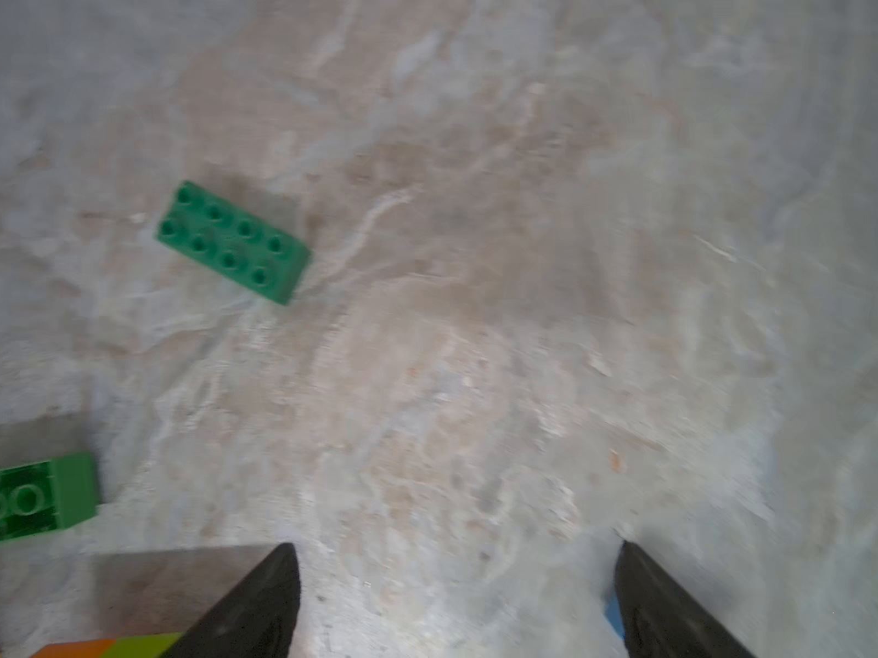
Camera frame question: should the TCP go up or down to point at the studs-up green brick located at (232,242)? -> up
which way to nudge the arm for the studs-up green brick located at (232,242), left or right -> left
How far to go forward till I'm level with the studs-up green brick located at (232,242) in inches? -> 4.8 in
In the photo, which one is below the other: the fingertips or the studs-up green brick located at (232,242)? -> the fingertips
